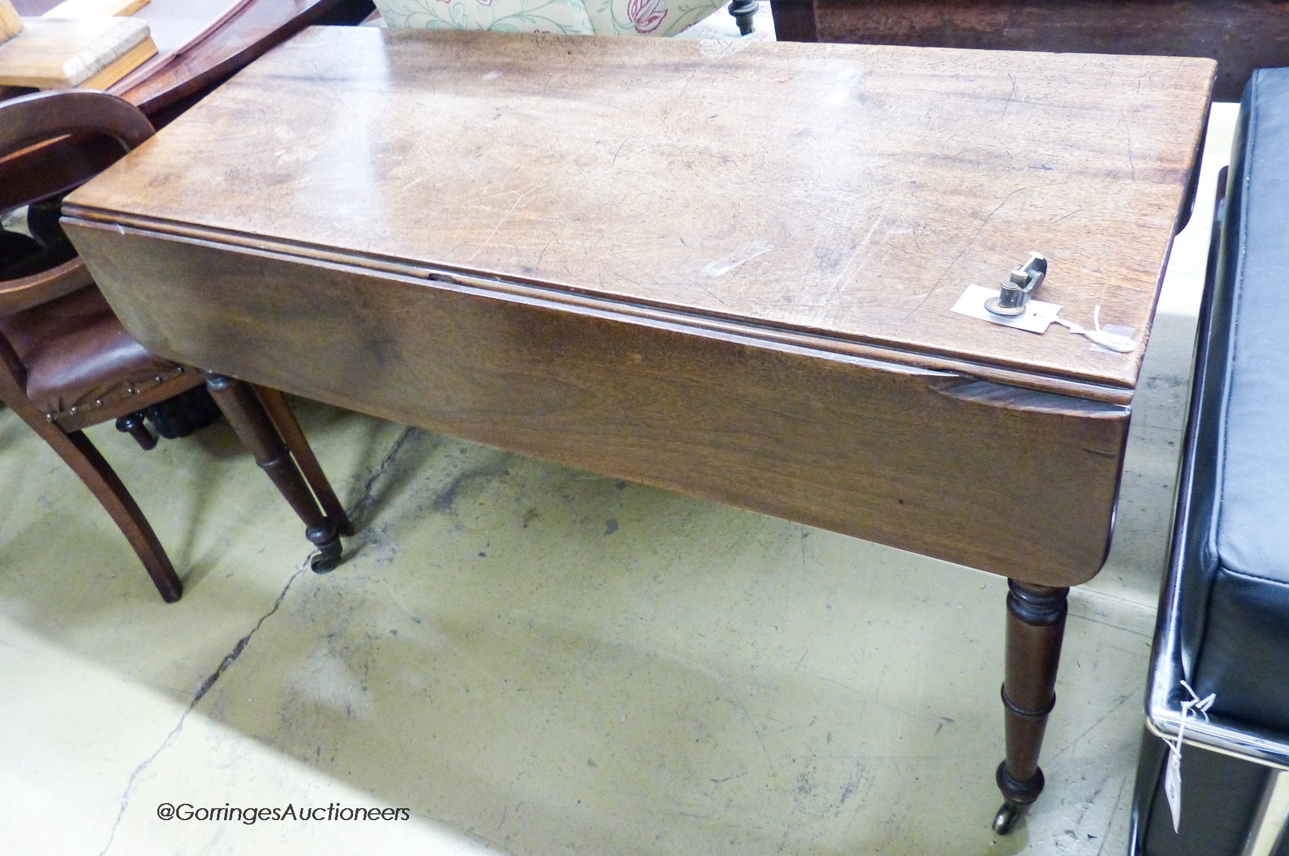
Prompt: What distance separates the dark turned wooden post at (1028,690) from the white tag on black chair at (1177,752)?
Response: 0.9 ft

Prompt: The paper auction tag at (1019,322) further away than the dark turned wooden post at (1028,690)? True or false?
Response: false

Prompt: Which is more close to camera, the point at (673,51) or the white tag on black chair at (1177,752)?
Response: the white tag on black chair at (1177,752)

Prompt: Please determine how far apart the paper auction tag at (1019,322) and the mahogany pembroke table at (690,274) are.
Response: 1.2 ft

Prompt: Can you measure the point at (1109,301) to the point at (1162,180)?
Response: 0.7 ft

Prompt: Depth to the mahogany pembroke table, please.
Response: 5.0 ft

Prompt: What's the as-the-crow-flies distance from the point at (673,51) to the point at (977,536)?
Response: 3.0 ft

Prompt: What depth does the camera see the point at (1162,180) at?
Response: 4.9 ft

